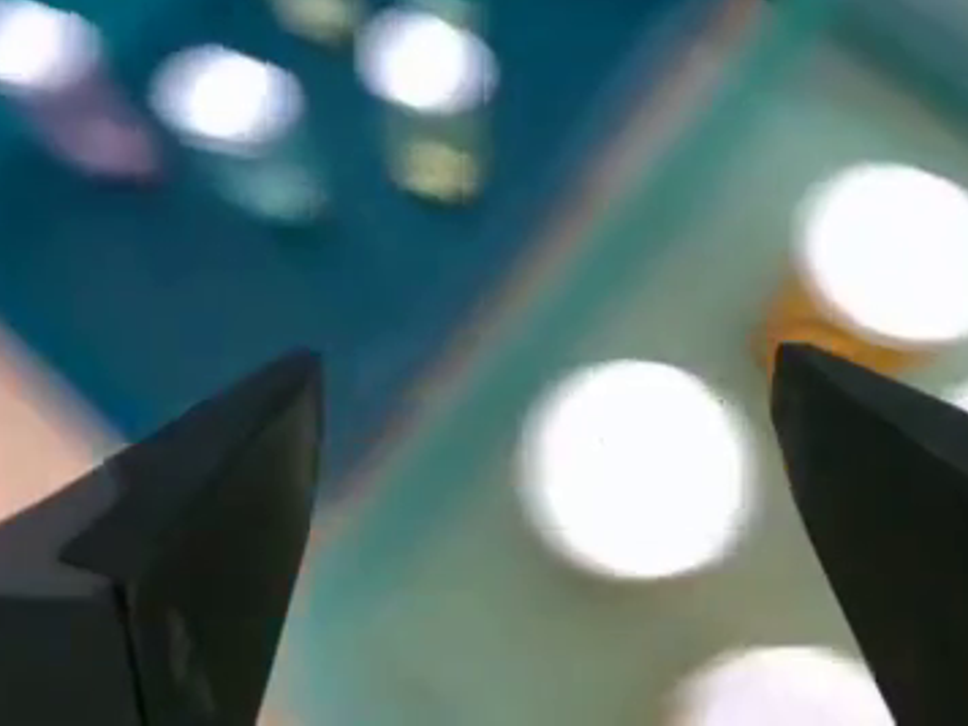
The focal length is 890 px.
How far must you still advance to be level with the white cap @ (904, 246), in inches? 3.5 inches
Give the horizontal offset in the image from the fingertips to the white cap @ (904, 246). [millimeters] 83 millimeters right
